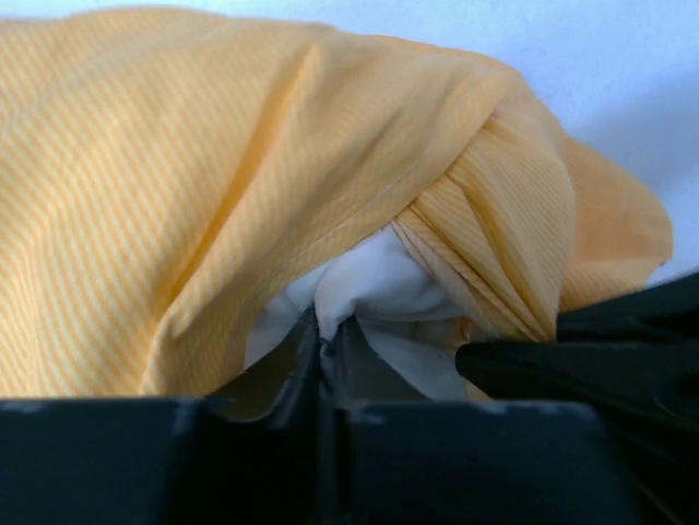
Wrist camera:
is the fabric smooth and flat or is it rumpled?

it's rumpled, with creases and folds in it.

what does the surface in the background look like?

it's a plain, pale bluish-white surface.

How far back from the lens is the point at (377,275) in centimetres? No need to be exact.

12 centimeters

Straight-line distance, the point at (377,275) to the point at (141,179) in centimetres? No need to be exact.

7 centimeters

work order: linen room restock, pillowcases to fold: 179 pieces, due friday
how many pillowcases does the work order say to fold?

179 pieces

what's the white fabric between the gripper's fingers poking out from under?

the yellow-orange striped cloth

